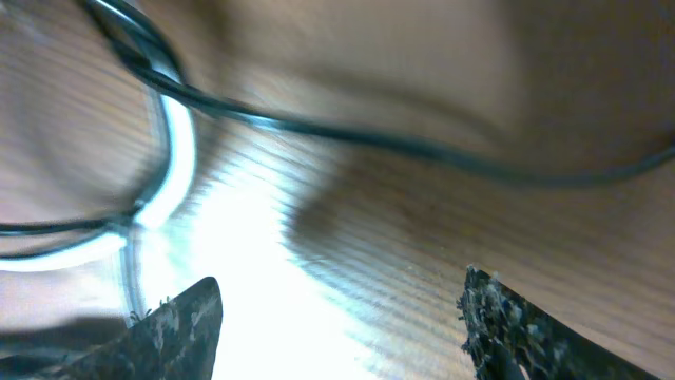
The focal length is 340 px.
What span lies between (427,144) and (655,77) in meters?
0.073

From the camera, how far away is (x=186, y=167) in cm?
12.8

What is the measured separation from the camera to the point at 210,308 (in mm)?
85

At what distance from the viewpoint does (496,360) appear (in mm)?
79

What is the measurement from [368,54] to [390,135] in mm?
28

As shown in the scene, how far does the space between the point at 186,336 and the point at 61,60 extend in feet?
0.395

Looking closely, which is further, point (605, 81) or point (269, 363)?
point (269, 363)

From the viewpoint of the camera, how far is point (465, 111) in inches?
4.51

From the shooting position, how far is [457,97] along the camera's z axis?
0.114m

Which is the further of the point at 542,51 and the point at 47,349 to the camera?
the point at 47,349

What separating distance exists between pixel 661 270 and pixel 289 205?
0.128 metres

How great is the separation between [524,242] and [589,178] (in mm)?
29

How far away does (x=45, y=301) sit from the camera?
141 mm

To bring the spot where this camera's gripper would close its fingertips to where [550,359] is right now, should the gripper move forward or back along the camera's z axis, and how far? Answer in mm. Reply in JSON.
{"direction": "back", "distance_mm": 36}

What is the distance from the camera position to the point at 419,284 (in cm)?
12.3

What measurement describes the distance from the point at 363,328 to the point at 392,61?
9.6 centimetres

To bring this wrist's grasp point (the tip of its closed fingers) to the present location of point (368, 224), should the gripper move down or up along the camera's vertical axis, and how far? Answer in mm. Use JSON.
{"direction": "up", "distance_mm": 22}

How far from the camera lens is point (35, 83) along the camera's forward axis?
0.130m

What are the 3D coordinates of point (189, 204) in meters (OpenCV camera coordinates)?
(-0.055, 0.006, 0.129)

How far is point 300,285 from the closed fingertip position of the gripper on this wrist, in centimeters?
3.6

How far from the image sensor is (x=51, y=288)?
0.460 feet

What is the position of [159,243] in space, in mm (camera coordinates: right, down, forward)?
(-68, 21, 132)

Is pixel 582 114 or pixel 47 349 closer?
pixel 582 114

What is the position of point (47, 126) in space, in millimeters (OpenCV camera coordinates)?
(-112, -24, 132)

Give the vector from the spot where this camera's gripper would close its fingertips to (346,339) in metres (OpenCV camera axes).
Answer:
(0.005, 0.022, 0.034)
